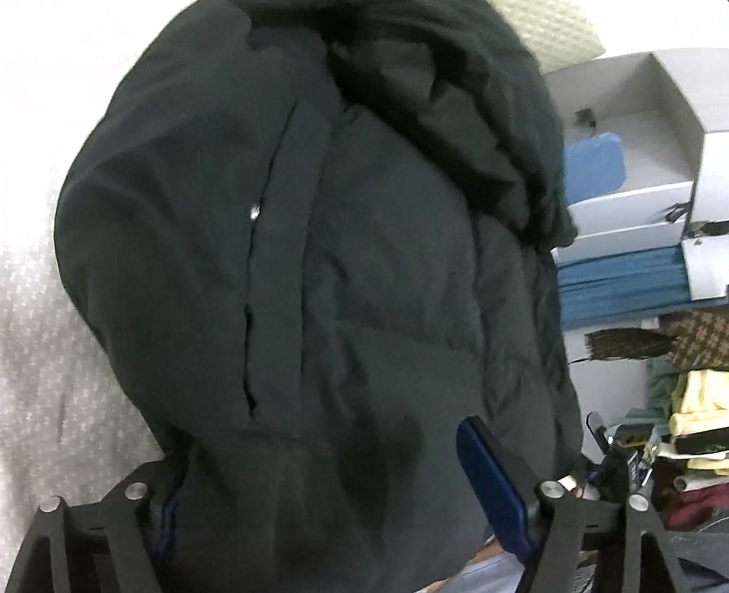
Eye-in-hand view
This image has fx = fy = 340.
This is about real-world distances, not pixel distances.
How far would I have to move to get from point [447, 158] to point [389, 125] in a straight line?
Approximately 5.4 centimeters.
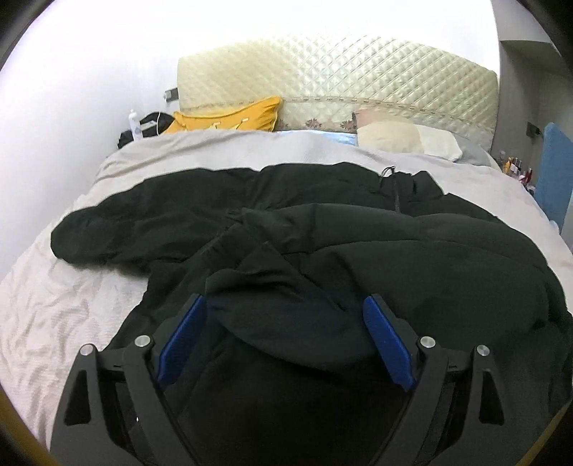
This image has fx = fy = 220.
How far would I have to move to get from point [340, 193] to point [350, 237] in a straight line?
Approximately 18.3 centimeters.
